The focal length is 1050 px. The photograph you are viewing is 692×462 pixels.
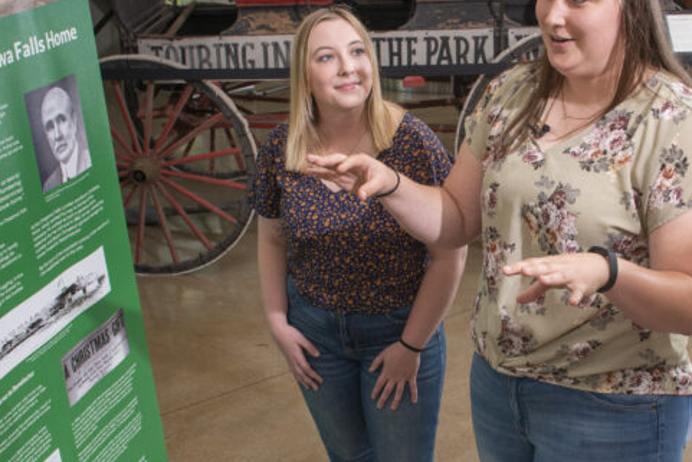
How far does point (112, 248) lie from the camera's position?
277 cm

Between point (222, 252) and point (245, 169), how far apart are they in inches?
16.4

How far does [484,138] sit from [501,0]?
3.01 metres

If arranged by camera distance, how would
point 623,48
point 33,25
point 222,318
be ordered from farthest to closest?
point 222,318 > point 33,25 > point 623,48

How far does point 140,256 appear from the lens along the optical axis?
5.22 meters

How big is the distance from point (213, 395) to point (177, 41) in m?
1.78

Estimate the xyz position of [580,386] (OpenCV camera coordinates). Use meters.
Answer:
(0.40, 0.26, 1.75)

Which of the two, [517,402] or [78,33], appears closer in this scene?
[517,402]

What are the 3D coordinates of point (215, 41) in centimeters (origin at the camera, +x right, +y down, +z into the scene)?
(-59, -87, 493)

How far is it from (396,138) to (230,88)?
4773 millimetres

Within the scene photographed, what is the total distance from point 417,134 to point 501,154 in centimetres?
46

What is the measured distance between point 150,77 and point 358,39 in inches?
116

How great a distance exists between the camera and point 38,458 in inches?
98.1

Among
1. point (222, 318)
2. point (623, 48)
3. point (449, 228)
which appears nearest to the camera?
point (623, 48)

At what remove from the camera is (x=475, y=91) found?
5034mm

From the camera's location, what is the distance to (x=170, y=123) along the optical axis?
5168 mm

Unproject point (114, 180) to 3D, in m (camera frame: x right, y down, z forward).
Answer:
(-0.58, -0.13, 2.75)

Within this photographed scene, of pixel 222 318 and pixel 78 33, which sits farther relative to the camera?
pixel 222 318

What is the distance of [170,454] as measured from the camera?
3653 mm

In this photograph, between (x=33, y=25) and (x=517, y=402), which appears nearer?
(x=517, y=402)

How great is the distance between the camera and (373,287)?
2256 millimetres

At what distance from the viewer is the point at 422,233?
6.52 ft

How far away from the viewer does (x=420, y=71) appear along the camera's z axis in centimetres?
499
